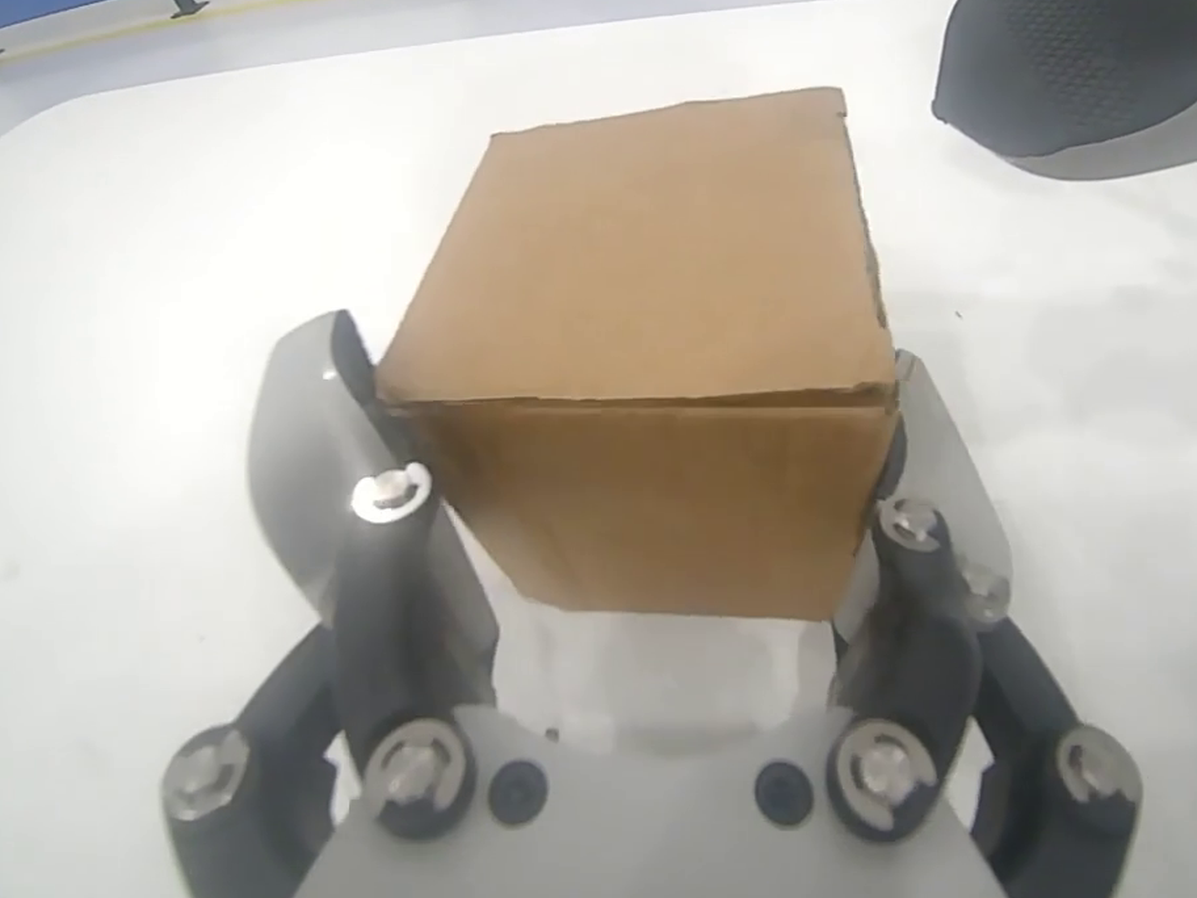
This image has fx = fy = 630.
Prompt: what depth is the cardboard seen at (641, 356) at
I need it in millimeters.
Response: 94 mm

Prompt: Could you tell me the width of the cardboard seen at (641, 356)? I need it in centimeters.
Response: 7.6 cm

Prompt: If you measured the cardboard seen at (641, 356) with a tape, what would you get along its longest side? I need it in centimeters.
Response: 10.9 cm

